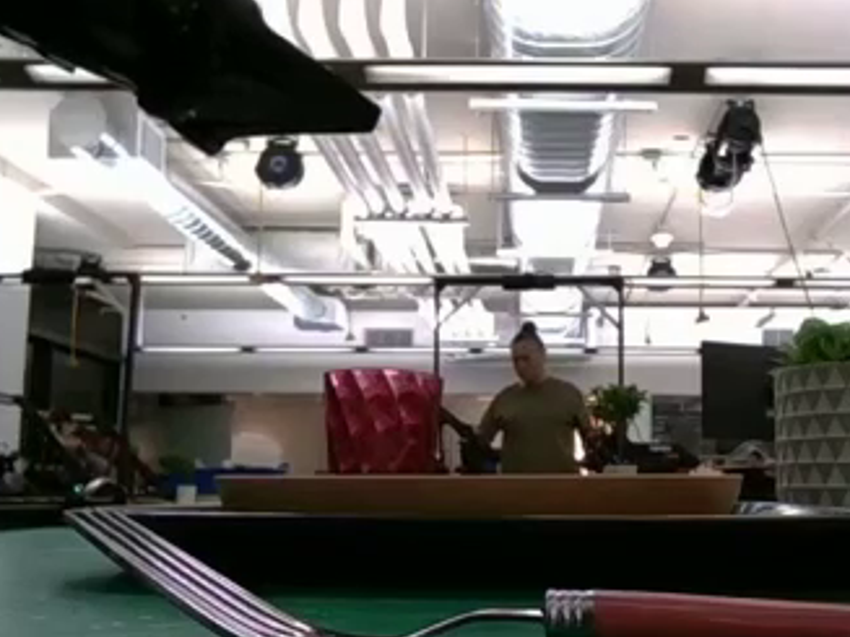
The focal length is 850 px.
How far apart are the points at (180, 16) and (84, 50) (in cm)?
5.0
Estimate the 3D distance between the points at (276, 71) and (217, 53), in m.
0.026
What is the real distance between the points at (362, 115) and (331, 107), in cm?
1.4
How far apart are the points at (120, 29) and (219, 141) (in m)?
0.151
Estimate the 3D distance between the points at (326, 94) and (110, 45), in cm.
9.5
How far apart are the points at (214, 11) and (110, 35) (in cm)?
6.4
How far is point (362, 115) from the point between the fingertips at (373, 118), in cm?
0.7
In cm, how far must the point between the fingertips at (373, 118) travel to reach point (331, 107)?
2.0
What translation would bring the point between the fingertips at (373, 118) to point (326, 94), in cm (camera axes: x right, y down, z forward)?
-1.8, -0.6, -1.3
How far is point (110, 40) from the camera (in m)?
0.288
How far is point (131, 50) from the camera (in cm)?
29.2
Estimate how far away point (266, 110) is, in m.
0.363
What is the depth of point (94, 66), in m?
0.359
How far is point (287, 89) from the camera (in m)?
0.366
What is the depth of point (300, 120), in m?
0.374
